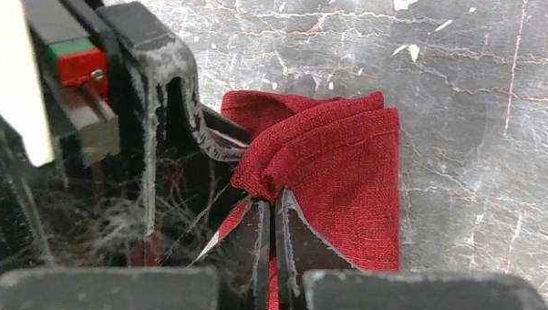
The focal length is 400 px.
* **the point at (x=351, y=96) behind the point at (x=127, y=81) (depth):** 4.6 in.
* **range delta the point at (x=316, y=133) minus the point at (x=58, y=1):** 3.2 in.
* **the point at (x=518, y=213) distance to camera:** 6.4 in.
* **distance from camera to the point at (x=39, y=138):** 2.7 in.
* **the point at (x=23, y=125) distance to camera:** 2.7 in.
